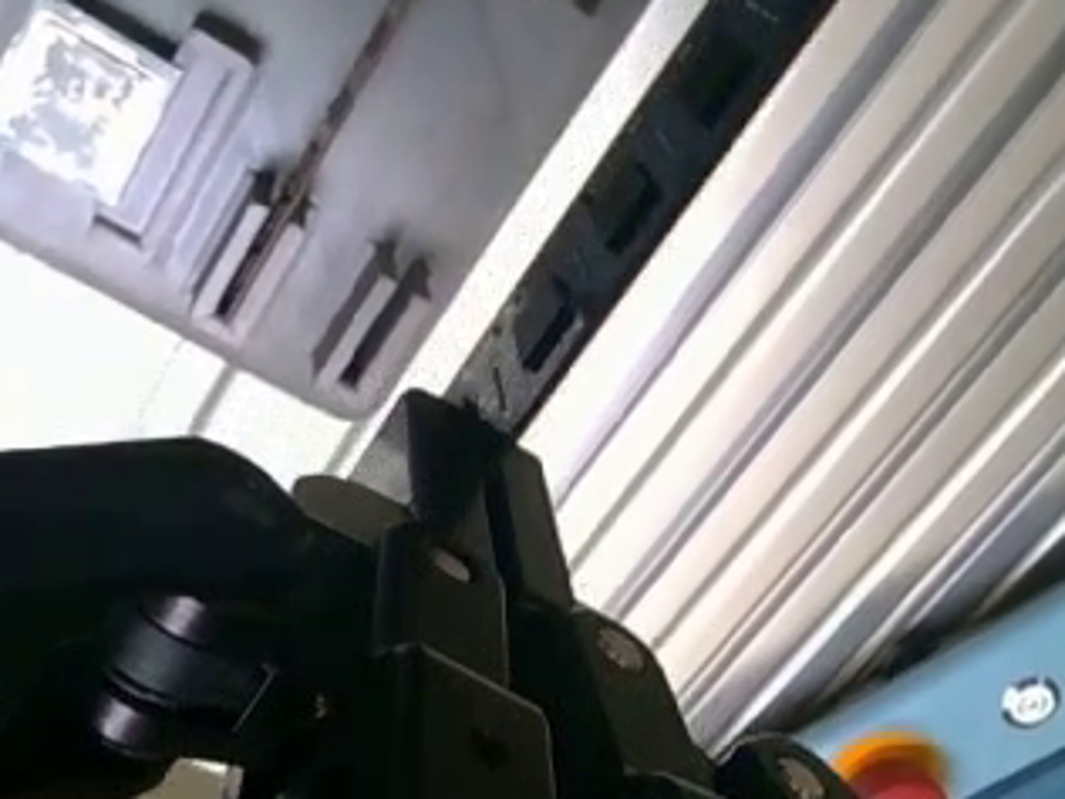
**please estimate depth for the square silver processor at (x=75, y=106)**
I'd say 31 cm.

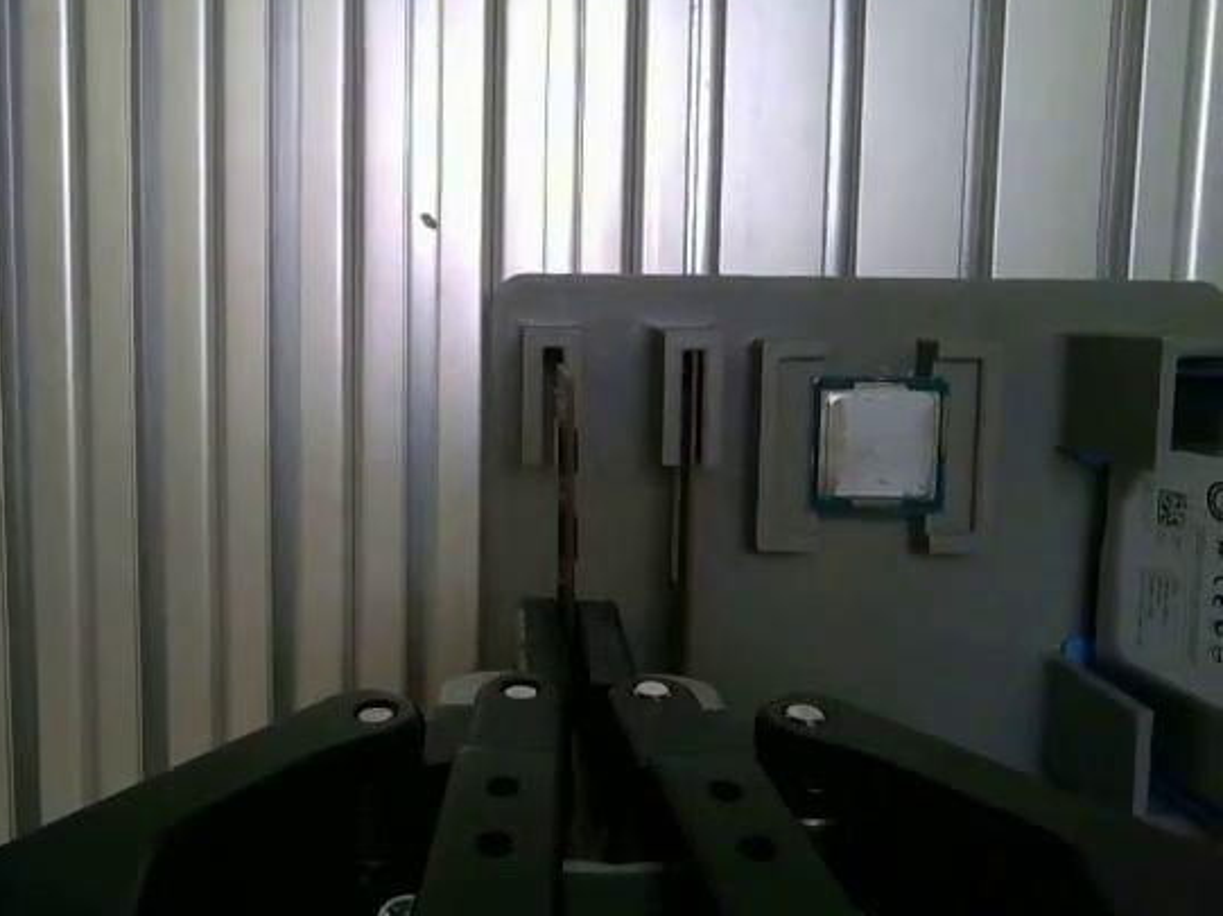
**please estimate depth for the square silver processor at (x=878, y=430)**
I'd say 24 cm.

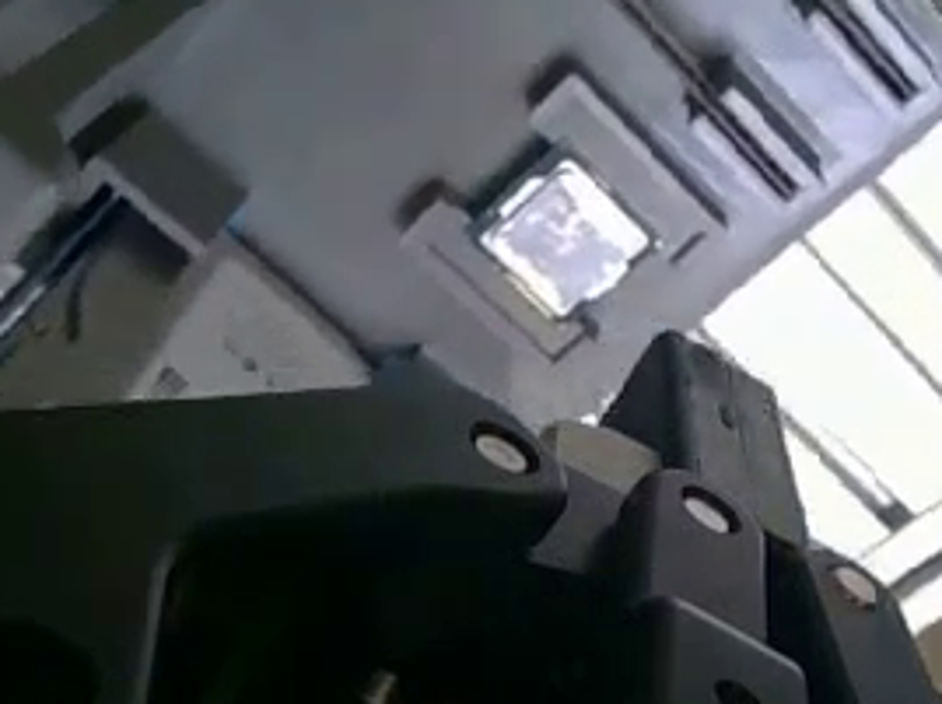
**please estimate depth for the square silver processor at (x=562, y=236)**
I'd say 35 cm.

